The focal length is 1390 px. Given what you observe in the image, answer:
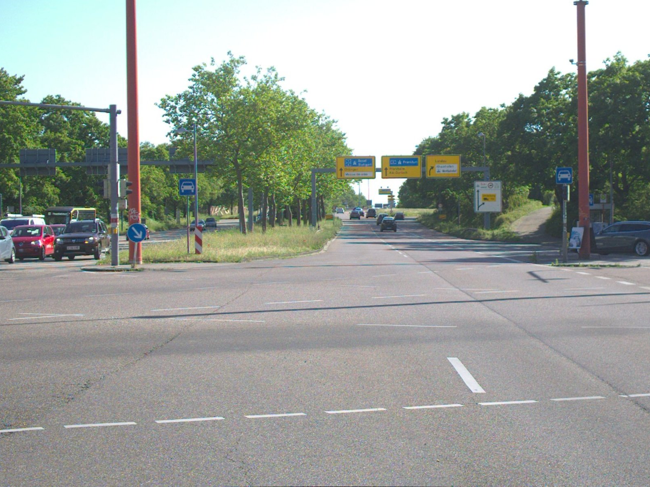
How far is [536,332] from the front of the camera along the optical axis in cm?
1916

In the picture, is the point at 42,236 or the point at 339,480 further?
the point at 42,236

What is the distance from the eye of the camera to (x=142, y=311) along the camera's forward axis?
23136mm

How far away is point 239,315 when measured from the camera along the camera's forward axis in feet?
72.1

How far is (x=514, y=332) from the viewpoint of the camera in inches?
757

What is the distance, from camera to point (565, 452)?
947 centimetres

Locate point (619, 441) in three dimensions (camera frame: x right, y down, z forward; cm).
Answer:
(212, 142, 1001)

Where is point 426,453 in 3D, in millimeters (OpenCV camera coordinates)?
(684, 1410, 9410)

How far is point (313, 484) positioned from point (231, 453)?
1148mm

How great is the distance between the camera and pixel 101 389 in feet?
41.9

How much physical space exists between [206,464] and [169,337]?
9.31 metres

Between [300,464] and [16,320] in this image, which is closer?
[300,464]

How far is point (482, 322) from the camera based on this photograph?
20.7 m

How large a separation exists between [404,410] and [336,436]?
1496 mm

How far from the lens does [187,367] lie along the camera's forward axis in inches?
573

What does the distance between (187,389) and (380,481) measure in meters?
4.65

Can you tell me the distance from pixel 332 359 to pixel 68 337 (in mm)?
4489

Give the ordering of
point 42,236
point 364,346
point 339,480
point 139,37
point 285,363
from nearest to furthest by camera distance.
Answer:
point 339,480
point 285,363
point 364,346
point 139,37
point 42,236

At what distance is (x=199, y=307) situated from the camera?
2441 cm

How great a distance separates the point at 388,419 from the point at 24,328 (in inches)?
388

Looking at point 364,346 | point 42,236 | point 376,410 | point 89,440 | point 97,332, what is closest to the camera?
point 89,440

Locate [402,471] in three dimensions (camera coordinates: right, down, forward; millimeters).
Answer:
(488, 1431, 8785)

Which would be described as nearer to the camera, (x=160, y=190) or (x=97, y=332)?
(x=97, y=332)
